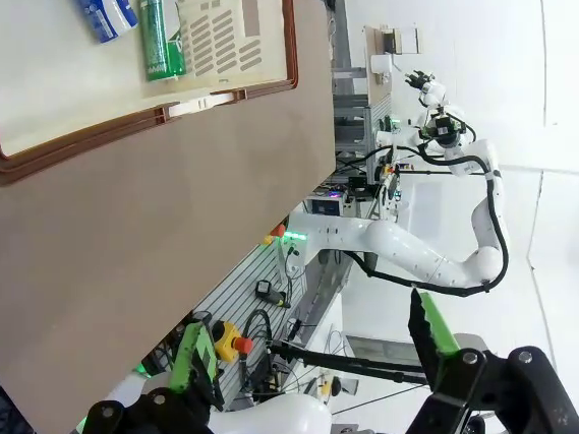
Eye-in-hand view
The camera depth at the spot at 58,79 is 0.33 meters.
The spot at 133,313 lies at roughly 0.48 meters from the camera.
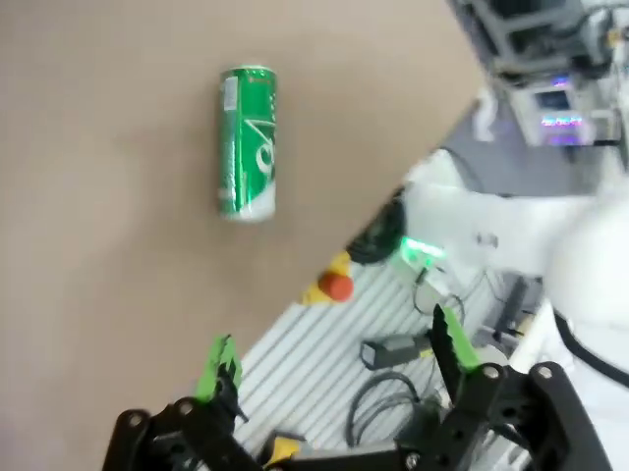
The camera depth at the spot at 365,197 is 0.42 meters.
The spot at 550,77 lies at roughly 1.76 meters from the camera.
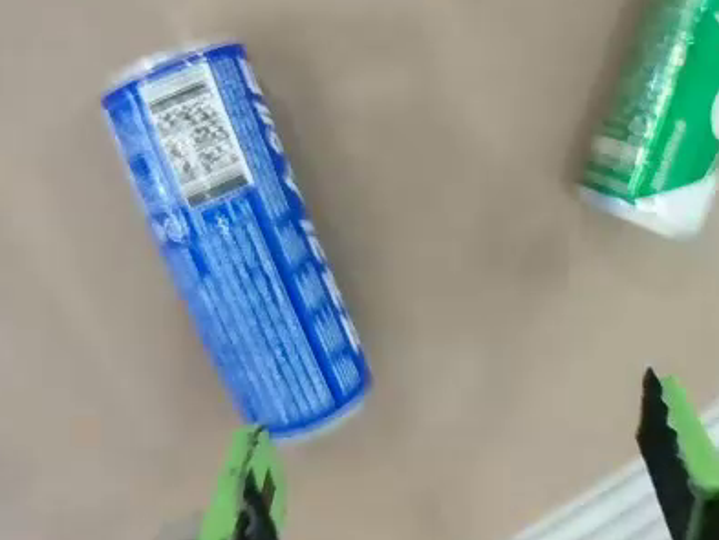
The camera depth at the spot at 573,460 is 0.30 meters.
The spot at 394,464 lies at roughly 0.29 meters from the camera.
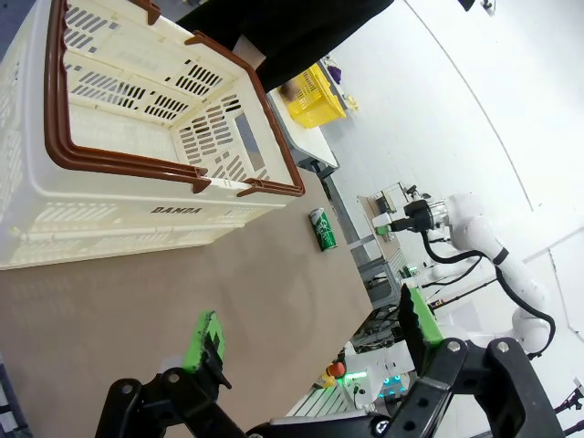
The camera depth at the spot at 78,37 is 0.30 meters.
The spot at 137,376 lies at roughly 0.34 meters from the camera.
